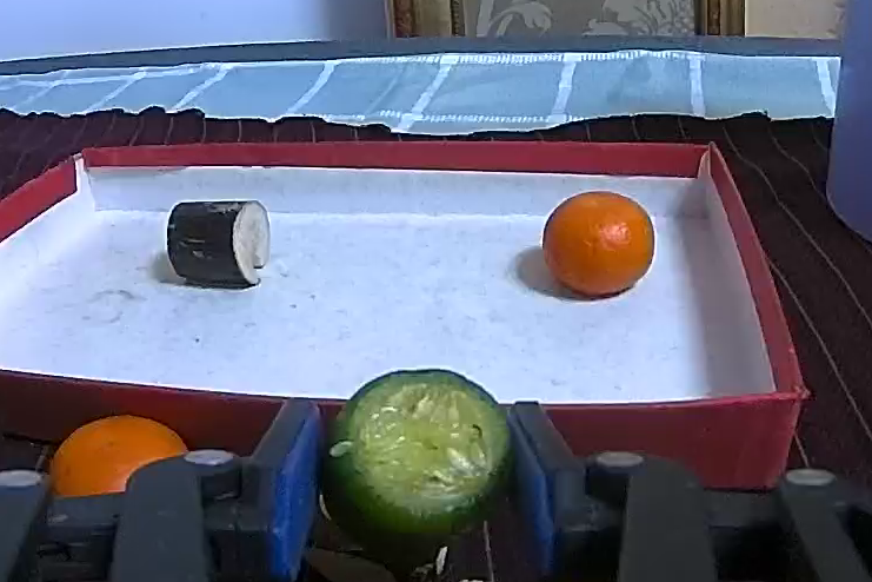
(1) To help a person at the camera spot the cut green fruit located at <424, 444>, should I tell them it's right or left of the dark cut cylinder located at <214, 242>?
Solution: right
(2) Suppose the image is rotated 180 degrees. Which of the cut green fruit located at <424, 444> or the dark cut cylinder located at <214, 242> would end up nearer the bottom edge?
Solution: the dark cut cylinder
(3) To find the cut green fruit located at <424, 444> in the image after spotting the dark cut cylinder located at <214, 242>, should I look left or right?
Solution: right
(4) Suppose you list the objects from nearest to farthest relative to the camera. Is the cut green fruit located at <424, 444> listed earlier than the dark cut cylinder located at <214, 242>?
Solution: yes
